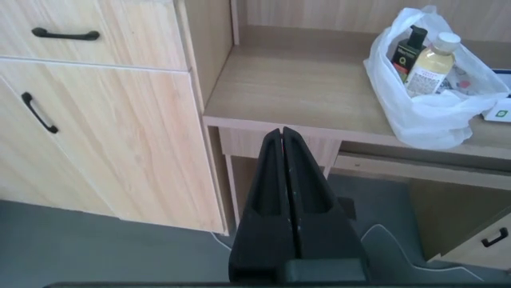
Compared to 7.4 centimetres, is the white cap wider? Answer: no
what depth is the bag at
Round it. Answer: 42 centimetres
